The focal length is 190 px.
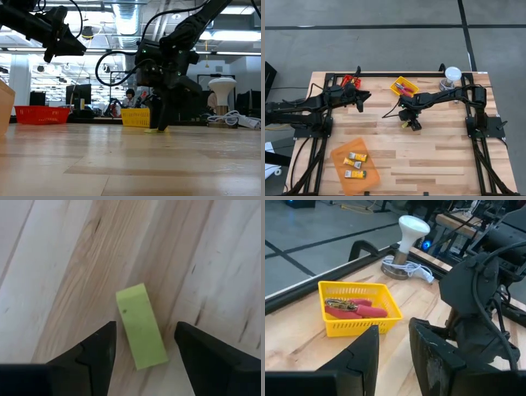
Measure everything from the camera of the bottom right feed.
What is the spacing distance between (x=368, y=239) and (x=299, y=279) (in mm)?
1631

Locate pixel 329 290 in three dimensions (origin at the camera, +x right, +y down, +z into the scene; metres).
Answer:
(-0.141, -0.016, 0.388)

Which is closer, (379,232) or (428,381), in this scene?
(428,381)

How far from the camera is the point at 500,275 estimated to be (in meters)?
0.27

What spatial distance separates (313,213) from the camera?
3.20m

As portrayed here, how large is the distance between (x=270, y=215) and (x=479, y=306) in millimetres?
3341

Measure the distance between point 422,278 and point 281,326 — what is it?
47.1 cm

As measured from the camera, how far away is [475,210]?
84.90 inches

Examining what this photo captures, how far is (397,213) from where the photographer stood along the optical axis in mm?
4663

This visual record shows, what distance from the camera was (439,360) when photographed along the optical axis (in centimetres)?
6.9

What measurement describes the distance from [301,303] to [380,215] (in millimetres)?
4459

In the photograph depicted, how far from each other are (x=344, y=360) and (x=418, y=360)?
0.136 ft

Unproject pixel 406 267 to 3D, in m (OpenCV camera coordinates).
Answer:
(0.035, -0.097, 0.602)

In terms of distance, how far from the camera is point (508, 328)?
59.9 centimetres

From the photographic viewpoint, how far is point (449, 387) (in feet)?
0.20

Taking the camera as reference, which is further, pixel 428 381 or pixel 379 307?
pixel 379 307

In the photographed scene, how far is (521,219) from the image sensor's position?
29.4cm

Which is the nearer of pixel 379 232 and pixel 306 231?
pixel 306 231

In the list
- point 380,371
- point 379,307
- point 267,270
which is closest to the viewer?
point 380,371

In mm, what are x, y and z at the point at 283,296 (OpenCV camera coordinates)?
(-230, -2, 365)

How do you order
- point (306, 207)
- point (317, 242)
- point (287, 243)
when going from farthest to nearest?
point (306, 207), point (317, 242), point (287, 243)

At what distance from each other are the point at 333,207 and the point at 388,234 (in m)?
1.38

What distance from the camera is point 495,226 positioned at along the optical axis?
29.4 cm
